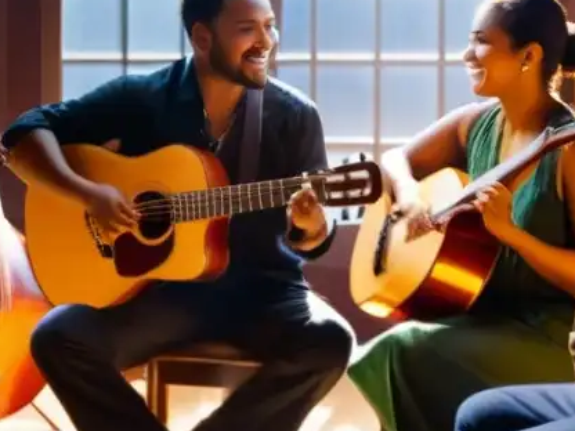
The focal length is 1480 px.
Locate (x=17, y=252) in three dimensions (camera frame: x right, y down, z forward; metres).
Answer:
(-0.73, 0.10, 4.01)

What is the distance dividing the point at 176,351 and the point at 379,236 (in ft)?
1.99

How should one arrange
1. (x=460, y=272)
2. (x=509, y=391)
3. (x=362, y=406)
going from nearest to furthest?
(x=509, y=391), (x=460, y=272), (x=362, y=406)

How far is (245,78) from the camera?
3.55 m

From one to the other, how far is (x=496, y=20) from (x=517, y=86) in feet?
0.56

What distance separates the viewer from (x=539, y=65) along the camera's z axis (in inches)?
143

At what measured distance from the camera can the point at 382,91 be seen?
210 inches

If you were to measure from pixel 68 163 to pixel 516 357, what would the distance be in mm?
1159

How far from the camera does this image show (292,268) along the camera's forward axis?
3.61m

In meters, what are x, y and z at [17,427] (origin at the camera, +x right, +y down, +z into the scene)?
(-0.78, 0.61, 4.31)

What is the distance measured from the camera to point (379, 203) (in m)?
3.80

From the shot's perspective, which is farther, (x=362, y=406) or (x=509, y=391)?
(x=362, y=406)

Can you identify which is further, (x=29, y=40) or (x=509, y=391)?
(x=29, y=40)

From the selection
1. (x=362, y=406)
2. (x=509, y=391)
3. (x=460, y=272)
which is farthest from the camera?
(x=362, y=406)

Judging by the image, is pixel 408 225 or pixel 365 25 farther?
pixel 365 25

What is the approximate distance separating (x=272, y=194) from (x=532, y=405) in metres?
0.75

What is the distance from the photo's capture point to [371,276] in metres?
3.76

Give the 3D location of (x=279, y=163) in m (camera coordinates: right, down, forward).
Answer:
(-0.02, -0.12, 3.56)

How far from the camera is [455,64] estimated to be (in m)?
5.25

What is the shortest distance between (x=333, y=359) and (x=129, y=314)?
0.48 metres

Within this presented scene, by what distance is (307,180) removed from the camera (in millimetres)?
3278

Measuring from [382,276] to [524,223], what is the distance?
39cm

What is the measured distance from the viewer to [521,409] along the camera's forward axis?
2917 mm
